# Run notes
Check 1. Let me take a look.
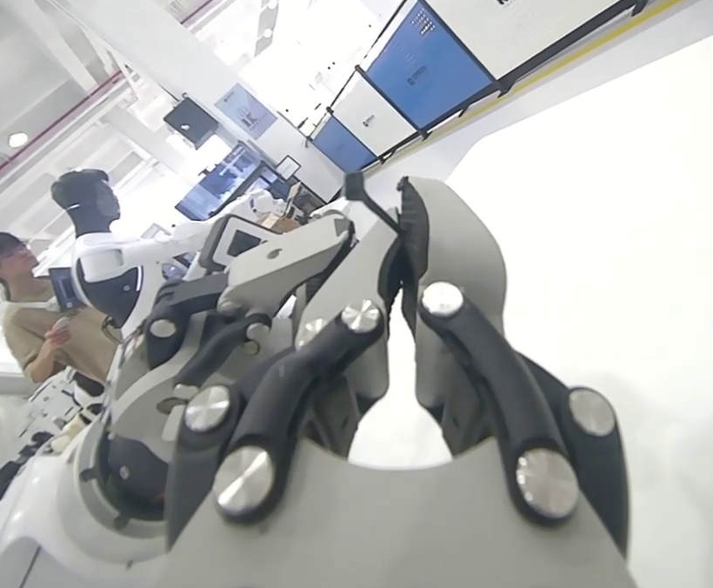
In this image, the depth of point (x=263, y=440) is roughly 0.074 meters.
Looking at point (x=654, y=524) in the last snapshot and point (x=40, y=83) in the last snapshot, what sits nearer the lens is point (x=654, y=524) in the last snapshot.
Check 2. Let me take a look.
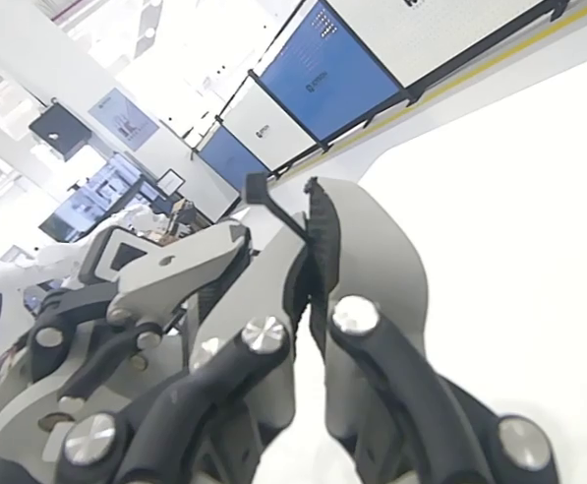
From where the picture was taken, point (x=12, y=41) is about 4.027 meters away.
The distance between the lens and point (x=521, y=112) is 0.426 meters.
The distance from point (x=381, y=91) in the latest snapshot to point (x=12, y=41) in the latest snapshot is 3.365 meters.
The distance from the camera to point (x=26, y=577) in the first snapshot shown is 0.236 meters.
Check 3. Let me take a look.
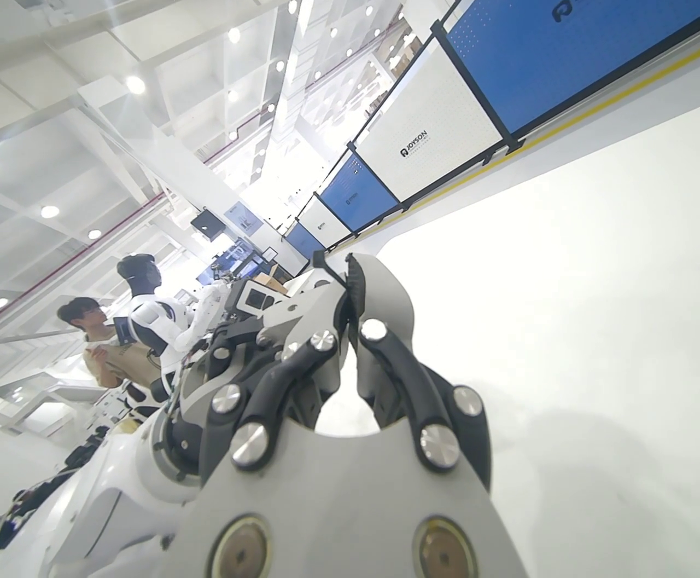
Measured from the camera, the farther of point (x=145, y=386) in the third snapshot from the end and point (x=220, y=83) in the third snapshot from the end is point (x=220, y=83) in the third snapshot from the end.
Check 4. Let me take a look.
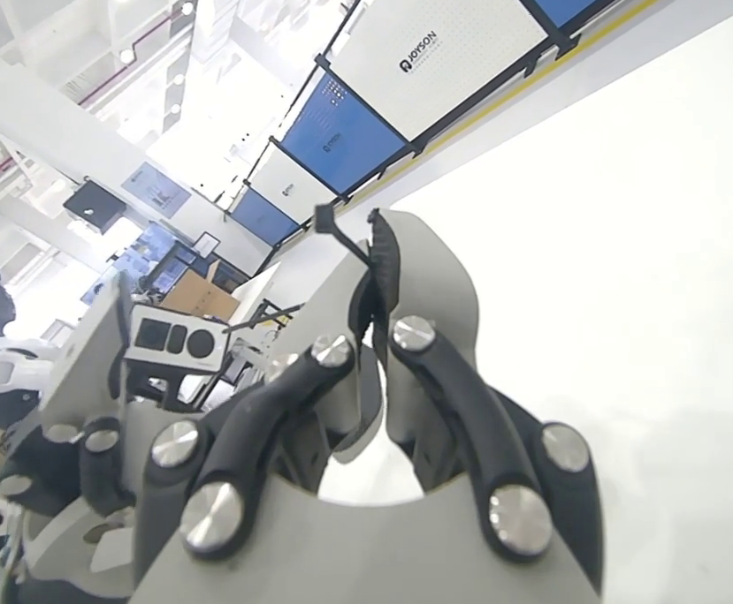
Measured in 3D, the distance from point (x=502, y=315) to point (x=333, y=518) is 0.265 meters.
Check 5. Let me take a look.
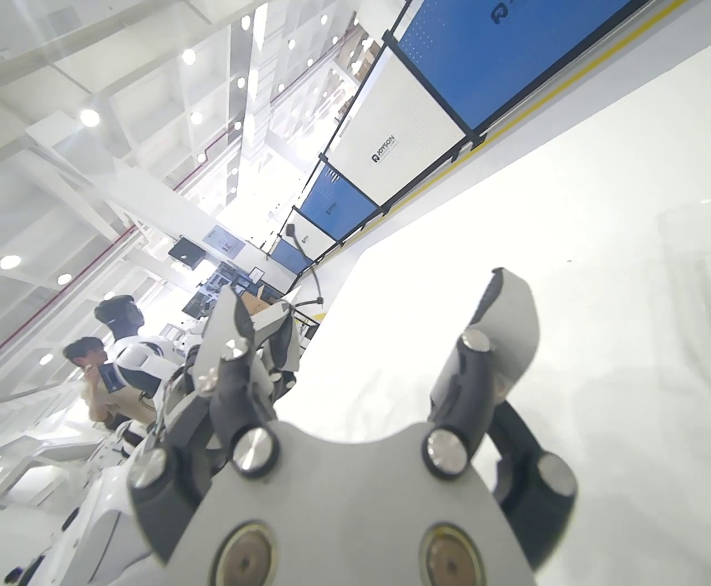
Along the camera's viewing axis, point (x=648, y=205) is 0.191 meters out.
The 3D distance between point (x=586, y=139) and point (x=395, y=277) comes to 0.311 meters.
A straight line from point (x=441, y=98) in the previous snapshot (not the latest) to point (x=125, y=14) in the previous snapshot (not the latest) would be 4.815 meters long.
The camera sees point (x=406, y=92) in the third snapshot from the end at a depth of 2.196 meters.
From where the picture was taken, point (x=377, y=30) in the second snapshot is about 2.811 meters away.
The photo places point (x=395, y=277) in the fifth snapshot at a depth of 0.477 meters.
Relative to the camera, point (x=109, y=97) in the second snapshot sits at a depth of 4.290 meters.
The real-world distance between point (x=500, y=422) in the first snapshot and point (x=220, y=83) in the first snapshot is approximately 4.802 meters.
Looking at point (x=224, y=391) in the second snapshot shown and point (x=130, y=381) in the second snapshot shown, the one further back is point (x=130, y=381) in the second snapshot shown.
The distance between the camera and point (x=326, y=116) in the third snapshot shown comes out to 6.065 meters.
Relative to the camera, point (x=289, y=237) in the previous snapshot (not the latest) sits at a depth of 4.721 meters.
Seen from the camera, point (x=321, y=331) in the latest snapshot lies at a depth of 0.644 meters.
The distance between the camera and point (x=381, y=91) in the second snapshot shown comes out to 3.188 meters.
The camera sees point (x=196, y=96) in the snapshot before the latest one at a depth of 5.794 meters.
